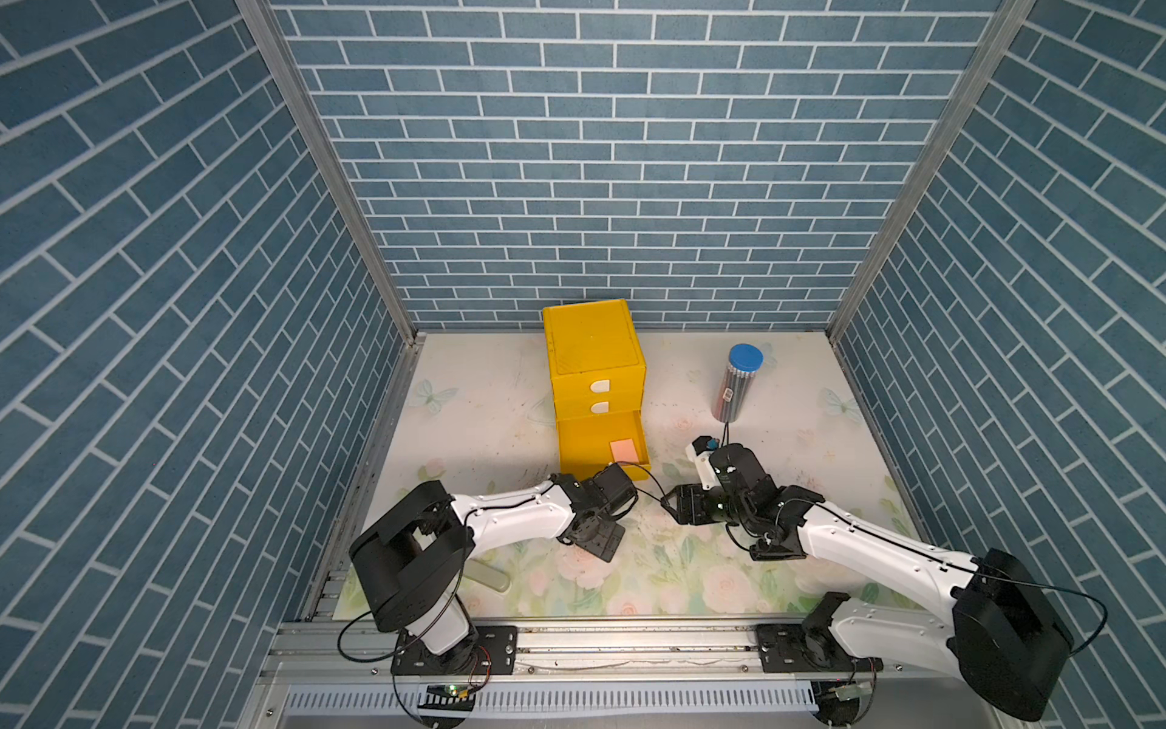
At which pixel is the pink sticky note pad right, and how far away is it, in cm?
(625, 449), 98.4 cm
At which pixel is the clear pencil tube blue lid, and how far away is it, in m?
(745, 359), 0.919 m
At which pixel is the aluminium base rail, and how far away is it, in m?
(702, 672), 0.743 m
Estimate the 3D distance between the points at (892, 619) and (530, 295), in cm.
98.1
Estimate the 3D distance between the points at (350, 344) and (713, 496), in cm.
82.7
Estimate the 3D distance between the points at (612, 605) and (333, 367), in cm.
73.3
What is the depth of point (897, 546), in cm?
50.5
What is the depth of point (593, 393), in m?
0.892
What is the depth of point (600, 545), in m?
0.778
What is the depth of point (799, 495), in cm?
62.4
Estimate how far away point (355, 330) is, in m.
1.013
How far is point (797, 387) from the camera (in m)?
1.122
